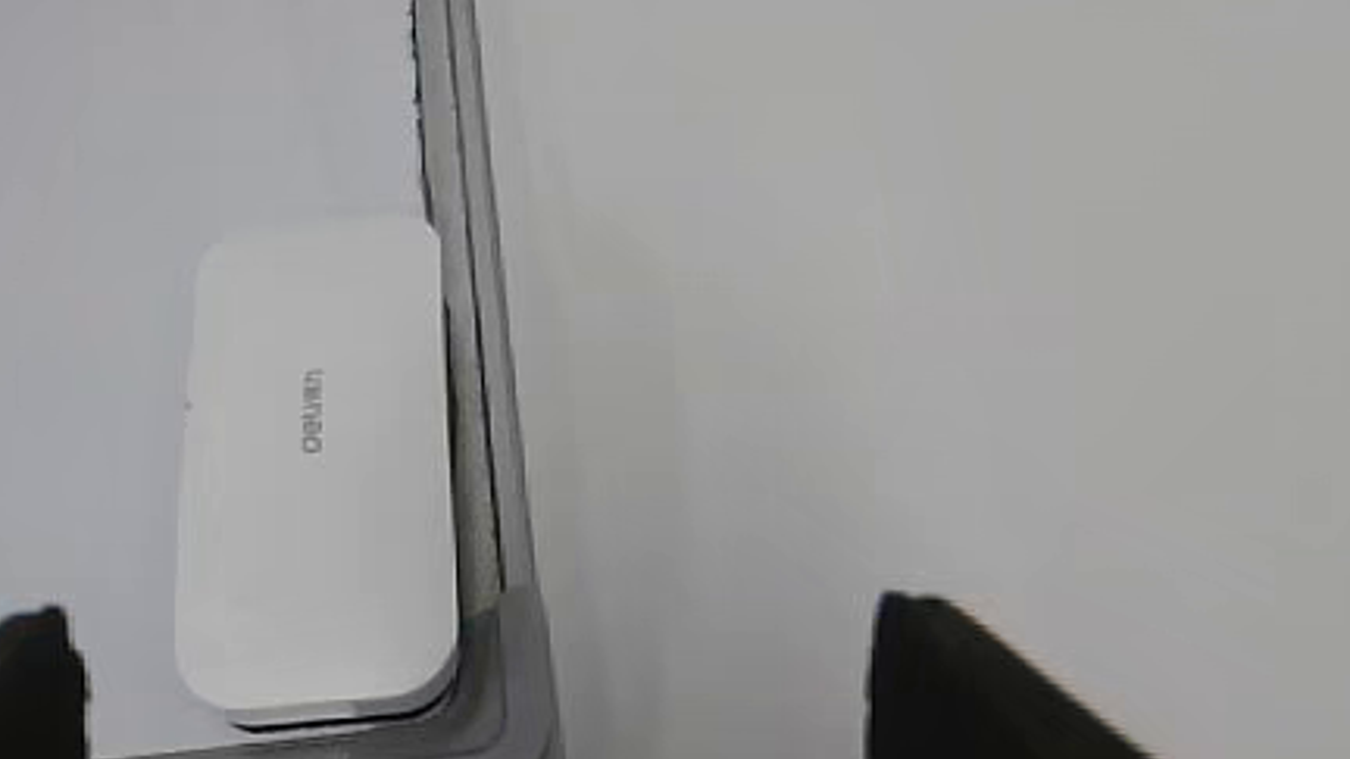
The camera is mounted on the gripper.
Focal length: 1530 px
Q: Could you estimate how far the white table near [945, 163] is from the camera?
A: Approx. 41.7 cm
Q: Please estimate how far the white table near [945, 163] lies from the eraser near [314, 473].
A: Approx. 19.6 cm
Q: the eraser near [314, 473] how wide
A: Approx. 6.1 cm
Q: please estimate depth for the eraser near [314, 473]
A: Approx. 34.4 cm
